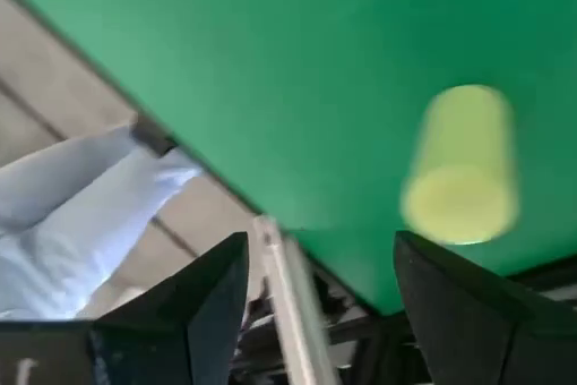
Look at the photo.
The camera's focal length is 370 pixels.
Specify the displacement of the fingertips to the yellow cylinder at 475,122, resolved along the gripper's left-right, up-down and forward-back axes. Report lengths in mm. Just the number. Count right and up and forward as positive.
(+54, +32, +26)
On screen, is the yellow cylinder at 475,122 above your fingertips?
yes
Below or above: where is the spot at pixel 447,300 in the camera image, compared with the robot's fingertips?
below
